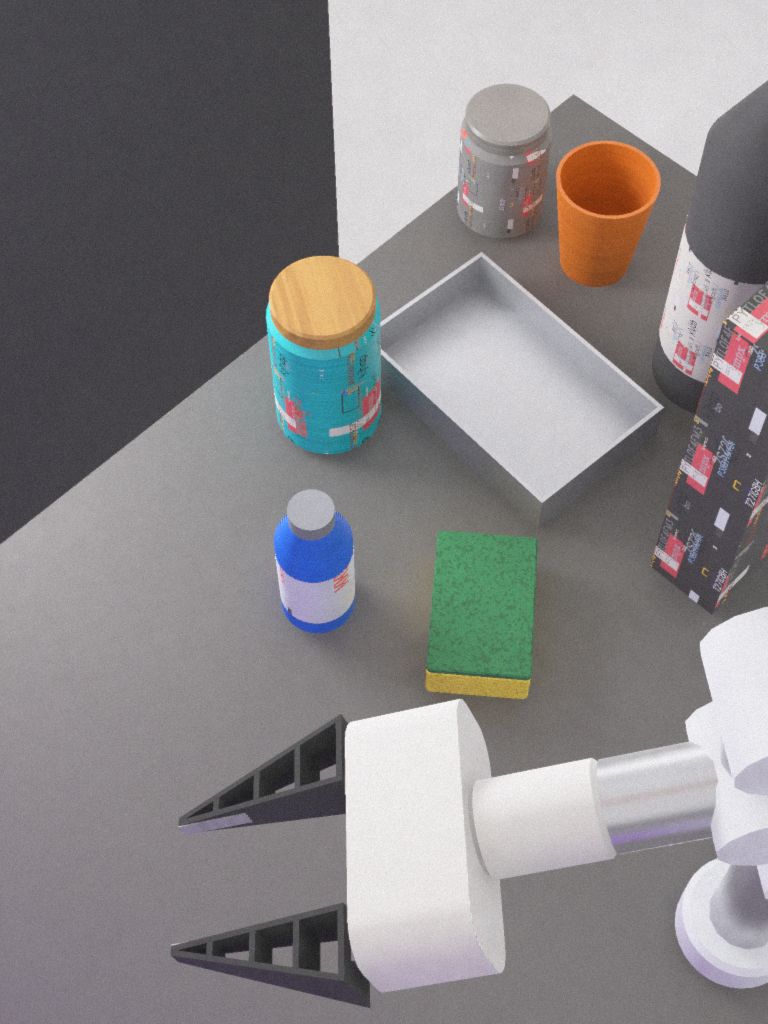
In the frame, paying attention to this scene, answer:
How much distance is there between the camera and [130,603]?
1.077m

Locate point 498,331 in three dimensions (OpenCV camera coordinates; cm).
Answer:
(8.8, -13.9, 119.3)

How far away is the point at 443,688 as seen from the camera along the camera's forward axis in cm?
103.3

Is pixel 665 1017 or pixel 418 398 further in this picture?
pixel 418 398

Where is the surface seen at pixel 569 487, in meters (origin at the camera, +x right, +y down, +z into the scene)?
(0.131, -0.017, 1.094)

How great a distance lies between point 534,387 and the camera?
116.6 cm

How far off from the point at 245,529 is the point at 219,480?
46 millimetres

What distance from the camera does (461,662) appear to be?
101.2cm

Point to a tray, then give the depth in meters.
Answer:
(513, 388), 1.165 meters

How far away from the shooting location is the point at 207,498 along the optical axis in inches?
44.11

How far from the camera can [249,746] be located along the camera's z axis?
1.022 metres

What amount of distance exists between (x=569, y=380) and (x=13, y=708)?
0.471m

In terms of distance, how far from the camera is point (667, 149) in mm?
2244

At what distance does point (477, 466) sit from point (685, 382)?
0.165 metres

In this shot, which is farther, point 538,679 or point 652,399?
point 652,399

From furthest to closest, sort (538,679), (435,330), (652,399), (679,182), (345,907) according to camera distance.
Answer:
(679,182), (435,330), (652,399), (538,679), (345,907)

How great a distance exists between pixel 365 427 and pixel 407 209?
112.7 cm

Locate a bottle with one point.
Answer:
(315, 563)

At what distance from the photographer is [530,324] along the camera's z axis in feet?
3.911
